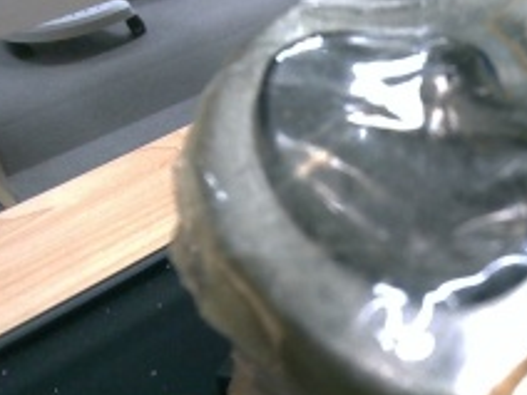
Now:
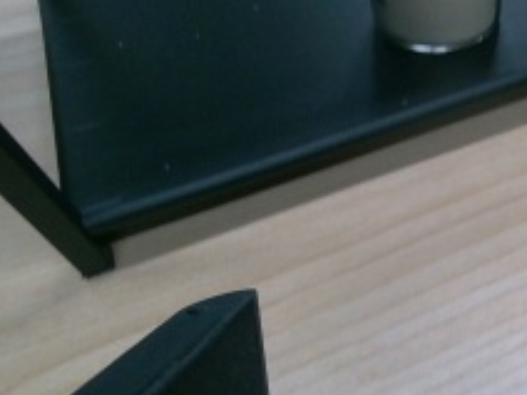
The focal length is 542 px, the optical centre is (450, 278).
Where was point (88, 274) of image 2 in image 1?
out of view
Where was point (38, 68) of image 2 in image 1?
out of view
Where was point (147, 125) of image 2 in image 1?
out of view
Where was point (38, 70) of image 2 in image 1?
out of view
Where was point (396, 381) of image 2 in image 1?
out of view
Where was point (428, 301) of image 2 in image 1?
out of view
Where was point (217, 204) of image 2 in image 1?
out of view
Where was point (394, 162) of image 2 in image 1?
out of view
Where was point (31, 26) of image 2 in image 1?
out of view
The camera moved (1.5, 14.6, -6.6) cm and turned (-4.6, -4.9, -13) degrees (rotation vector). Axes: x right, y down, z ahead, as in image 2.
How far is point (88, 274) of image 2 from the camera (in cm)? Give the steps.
Same point in image 1: out of view, so can't triangulate
Depth ≈ 18.5 cm
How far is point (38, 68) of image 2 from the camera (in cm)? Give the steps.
Same point in image 1: out of view, so can't triangulate
Depth ≈ 25.4 cm
